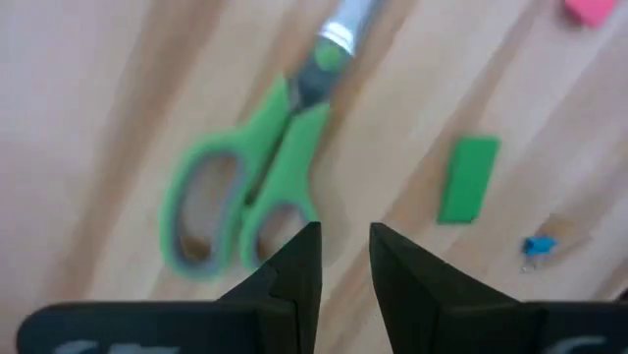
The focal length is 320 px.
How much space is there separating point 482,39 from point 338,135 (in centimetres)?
7.9

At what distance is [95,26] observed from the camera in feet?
0.372

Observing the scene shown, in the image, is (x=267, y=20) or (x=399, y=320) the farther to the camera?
(x=267, y=20)

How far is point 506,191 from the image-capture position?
179 mm

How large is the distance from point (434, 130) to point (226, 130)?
9.9 centimetres

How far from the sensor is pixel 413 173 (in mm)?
163

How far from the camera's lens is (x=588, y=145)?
179mm

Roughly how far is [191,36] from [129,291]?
0.123 metres

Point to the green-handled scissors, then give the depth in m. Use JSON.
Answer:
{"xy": [261, 177], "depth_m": 0.142}

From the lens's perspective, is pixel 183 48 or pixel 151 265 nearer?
pixel 183 48

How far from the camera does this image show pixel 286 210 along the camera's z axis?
0.156m

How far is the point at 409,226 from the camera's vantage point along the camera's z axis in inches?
6.87

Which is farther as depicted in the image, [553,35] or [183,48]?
[553,35]

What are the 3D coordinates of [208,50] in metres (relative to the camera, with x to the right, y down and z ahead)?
(-0.042, -0.051, 0.124)

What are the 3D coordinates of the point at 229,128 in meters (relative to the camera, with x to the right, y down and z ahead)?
(-0.038, -0.022, 0.136)

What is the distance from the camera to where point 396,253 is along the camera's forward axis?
0.080 metres

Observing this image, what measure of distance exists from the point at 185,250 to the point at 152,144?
2.08 inches

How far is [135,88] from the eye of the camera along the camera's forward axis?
0.123 meters
